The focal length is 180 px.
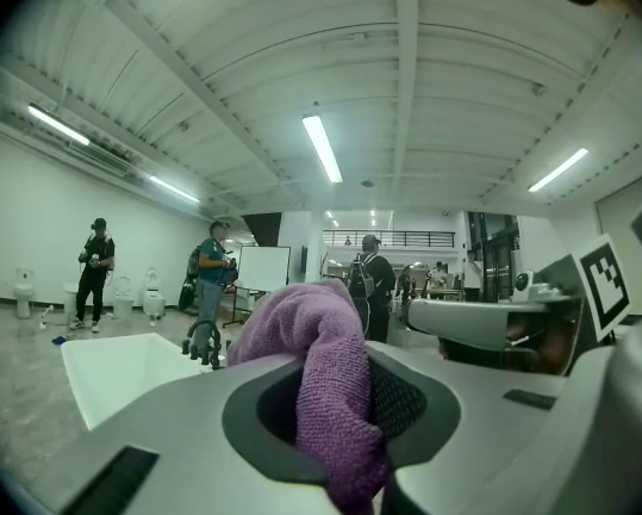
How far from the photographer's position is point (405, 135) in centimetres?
157.8

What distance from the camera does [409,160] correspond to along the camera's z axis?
2148 mm

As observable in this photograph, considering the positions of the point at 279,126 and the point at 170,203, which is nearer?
the point at 279,126

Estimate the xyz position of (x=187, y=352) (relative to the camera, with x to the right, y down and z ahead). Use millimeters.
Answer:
(-798, 557, 870)

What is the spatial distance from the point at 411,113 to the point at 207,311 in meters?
3.040

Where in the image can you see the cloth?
(330, 385)

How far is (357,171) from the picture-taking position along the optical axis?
254.3 centimetres

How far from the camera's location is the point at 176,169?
7.783ft

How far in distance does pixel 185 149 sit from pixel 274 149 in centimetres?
137.8

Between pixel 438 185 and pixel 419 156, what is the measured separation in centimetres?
93.5

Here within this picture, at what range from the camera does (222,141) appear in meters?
2.001

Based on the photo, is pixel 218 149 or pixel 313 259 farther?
pixel 313 259

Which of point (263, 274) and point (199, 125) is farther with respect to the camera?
point (263, 274)

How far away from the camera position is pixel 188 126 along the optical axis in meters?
1.669

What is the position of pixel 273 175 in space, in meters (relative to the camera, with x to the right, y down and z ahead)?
(-0.730, -1.232, 2.559)

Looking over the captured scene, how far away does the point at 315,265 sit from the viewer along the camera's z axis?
3211mm

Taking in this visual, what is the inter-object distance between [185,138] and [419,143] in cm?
304.5

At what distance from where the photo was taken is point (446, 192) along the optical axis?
2768 millimetres
